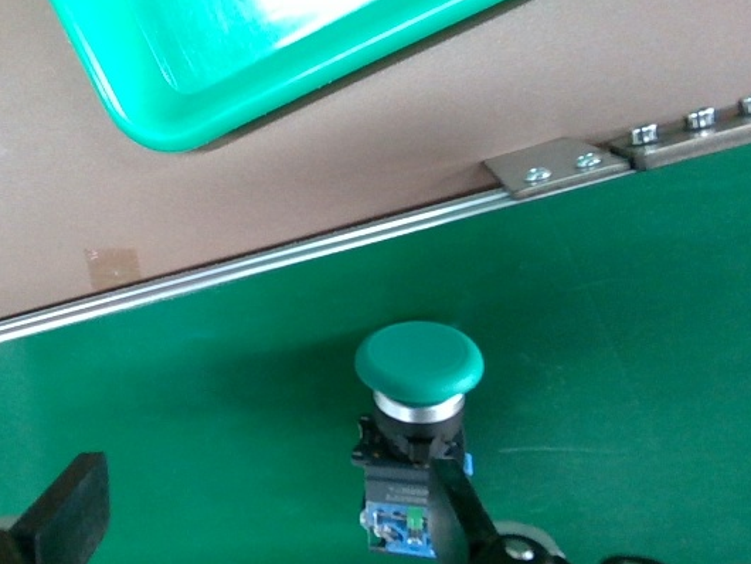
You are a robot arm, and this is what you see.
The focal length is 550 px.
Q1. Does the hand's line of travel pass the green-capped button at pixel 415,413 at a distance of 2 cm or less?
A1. nope

